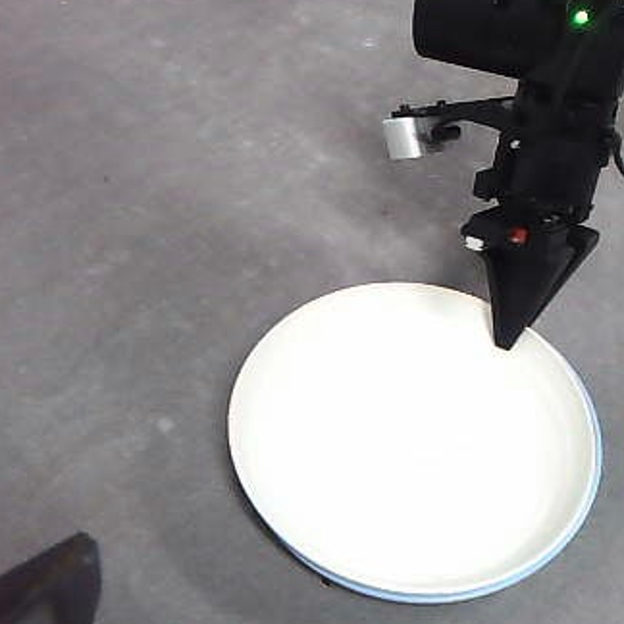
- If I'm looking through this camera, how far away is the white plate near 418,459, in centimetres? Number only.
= 48.7
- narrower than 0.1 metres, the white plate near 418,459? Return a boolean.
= false
